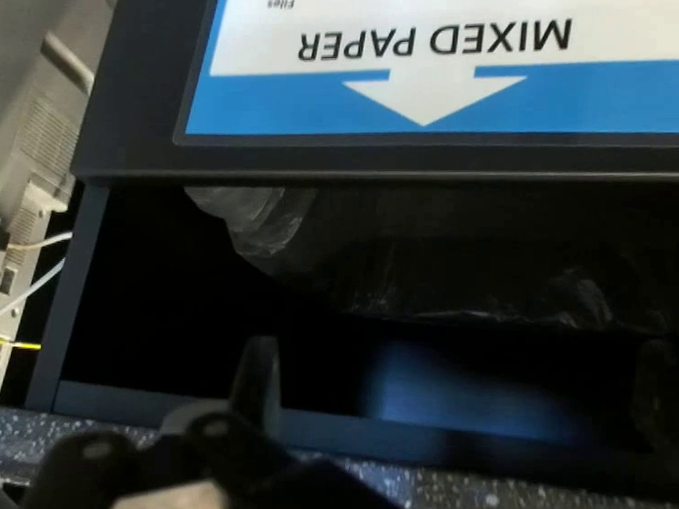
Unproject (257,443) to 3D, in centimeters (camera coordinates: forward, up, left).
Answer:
(11.0, -3.1, 1.4)

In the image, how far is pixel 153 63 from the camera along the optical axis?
0.410 m

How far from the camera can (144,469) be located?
0.361ft

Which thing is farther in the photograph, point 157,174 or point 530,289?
point 530,289

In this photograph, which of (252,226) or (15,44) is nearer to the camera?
(252,226)

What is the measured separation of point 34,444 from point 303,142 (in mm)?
207

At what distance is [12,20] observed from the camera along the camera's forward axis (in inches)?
31.26

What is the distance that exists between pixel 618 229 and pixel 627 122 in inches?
14.39

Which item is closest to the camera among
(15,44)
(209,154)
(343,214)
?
(209,154)

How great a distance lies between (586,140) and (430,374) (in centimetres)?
44.7

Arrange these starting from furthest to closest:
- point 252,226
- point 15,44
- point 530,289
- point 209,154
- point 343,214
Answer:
point 15,44 → point 530,289 → point 343,214 → point 252,226 → point 209,154

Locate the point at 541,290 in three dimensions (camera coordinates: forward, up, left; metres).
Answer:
(0.696, -0.038, -0.210)

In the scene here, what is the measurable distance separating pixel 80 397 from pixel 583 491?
0.267m

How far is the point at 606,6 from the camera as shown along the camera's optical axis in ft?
1.114

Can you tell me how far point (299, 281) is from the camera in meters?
0.632

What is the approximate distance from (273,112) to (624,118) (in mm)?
181

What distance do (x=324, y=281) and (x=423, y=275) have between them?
12.6cm

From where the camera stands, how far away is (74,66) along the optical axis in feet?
2.932

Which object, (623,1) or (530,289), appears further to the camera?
(530,289)

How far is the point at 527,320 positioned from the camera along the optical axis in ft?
2.294

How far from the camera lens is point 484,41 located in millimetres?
351

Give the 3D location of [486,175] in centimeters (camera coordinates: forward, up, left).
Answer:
(32.8, 3.9, -7.2)

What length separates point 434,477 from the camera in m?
0.277
